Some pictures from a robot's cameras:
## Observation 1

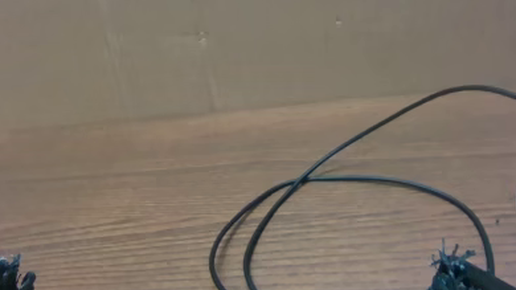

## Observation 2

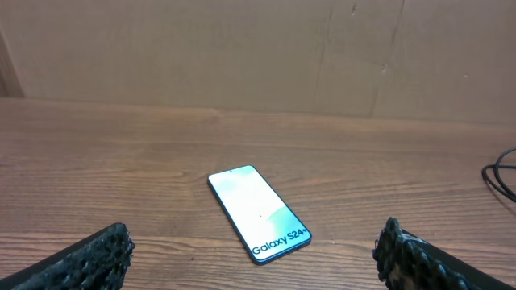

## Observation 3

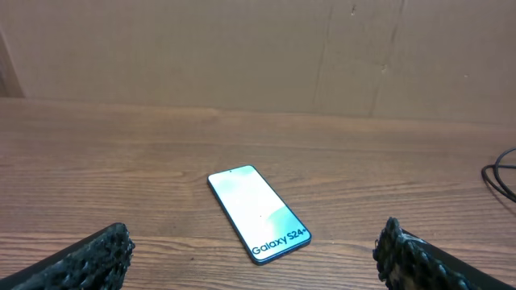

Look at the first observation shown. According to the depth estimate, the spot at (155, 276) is 37 cm from the camera.
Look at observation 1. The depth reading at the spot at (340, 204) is 42 cm.
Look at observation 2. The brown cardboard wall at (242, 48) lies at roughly 55 cm from the camera.
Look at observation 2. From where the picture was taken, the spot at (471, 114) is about 64 cm away.
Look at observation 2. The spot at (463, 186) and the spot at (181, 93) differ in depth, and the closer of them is the spot at (463, 186).
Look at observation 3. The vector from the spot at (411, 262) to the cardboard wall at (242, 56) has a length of 53 cm.
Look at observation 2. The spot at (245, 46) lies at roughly 54 cm from the camera.
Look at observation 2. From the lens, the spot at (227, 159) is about 43 cm away.
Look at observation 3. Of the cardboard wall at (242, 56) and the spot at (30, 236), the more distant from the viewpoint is the cardboard wall at (242, 56).
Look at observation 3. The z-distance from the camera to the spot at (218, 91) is 59 cm.
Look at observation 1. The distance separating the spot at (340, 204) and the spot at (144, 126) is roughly 36 cm.
